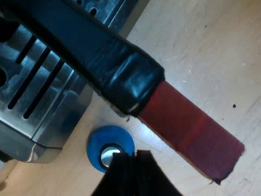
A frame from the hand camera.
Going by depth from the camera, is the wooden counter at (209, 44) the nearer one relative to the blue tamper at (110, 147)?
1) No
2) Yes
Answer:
1
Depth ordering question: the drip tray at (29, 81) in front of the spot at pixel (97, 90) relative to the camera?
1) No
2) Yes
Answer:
1
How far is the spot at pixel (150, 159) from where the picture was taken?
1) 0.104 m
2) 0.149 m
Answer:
1
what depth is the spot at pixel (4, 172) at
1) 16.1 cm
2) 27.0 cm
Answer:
2
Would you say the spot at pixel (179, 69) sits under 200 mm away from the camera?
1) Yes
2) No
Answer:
2
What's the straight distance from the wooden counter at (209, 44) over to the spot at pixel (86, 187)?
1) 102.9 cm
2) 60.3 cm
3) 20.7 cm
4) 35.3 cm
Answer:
3
